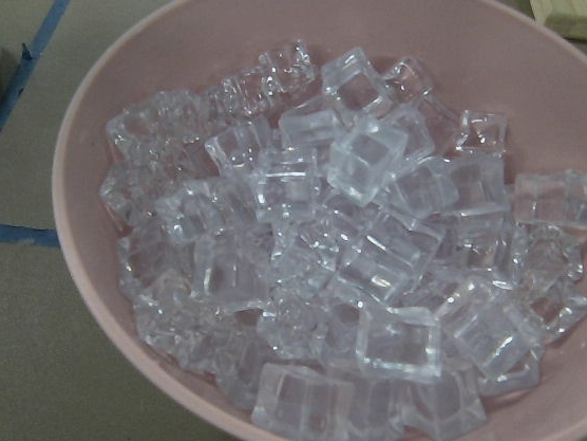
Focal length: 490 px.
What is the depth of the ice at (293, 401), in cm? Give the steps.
Real size: about 2.9 cm
Edges: (258, 393), (348, 415)
Size in pixels = sqrt((348 - 258)^2 + (415 - 393)^2) = 93 px
Depth = focal length * real size / size in pixels = 490 * 2.9 / 93 = 15.3 cm
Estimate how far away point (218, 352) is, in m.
0.160
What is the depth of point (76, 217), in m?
0.144
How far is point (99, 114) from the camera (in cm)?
17.0
